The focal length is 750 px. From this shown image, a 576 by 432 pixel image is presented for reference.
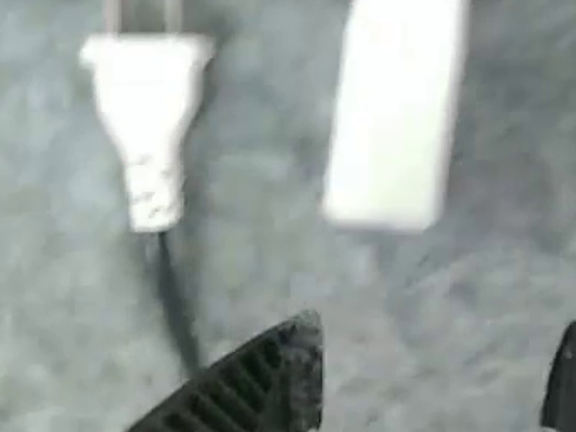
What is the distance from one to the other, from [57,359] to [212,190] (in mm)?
55

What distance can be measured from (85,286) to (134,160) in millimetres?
36

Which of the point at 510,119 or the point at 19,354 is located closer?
the point at 510,119

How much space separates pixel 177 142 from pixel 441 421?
9.0 centimetres

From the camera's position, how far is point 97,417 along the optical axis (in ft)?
0.616

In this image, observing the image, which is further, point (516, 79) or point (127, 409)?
point (127, 409)

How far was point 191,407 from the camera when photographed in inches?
4.27

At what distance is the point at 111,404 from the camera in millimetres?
187

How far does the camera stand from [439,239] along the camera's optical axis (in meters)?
0.173

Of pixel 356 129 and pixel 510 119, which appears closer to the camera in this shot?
pixel 356 129

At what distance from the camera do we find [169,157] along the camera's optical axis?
16.7 cm

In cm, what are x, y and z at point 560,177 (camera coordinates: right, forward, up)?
(6.3, 16.8, 0.9)

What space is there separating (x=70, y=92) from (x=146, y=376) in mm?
68

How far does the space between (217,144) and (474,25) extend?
64mm

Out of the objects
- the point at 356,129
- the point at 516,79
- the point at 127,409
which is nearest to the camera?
the point at 356,129

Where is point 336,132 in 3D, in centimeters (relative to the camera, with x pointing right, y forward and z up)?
(0.9, 14.7, 1.6)

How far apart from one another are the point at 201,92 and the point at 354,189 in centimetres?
4.7

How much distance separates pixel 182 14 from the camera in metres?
0.170

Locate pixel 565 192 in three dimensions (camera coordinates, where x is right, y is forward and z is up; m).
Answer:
(0.064, 0.168, 0.005)

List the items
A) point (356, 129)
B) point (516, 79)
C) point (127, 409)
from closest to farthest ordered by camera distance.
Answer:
point (356, 129) < point (516, 79) < point (127, 409)

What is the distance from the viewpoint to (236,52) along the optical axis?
0.560 ft

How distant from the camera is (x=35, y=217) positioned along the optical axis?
0.595 ft

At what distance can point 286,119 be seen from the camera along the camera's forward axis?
0.565ft
